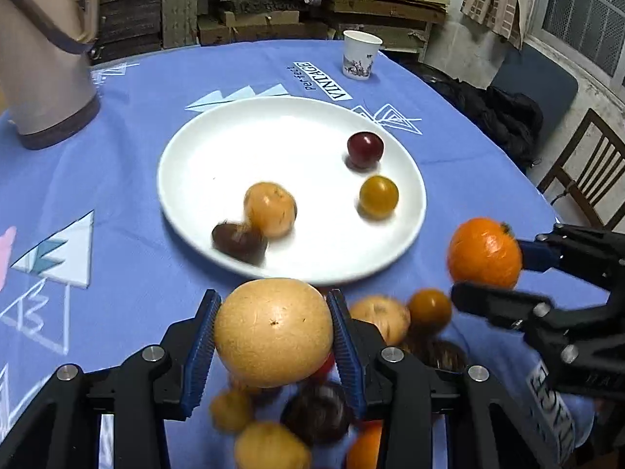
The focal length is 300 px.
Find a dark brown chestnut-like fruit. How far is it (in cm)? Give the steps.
Pixel: (244, 242)
Opposite edges: (213, 229), (265, 251)
Size in pixels = sqrt((265 - 213)^2 + (251 - 229)^2) = 56 px
True size ≈ 4.1 cm
Distance = focal length * true size / size in pixels = 300 * 4.1 / 56 = 22.0 cm
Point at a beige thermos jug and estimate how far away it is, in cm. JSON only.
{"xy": [60, 97], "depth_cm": 32.2}
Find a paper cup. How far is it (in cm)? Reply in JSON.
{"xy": [360, 46], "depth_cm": 44.8}
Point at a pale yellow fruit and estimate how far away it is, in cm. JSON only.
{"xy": [271, 457], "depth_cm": 12.0}
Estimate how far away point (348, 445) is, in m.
0.154
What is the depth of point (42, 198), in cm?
28.1
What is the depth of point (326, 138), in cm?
35.0
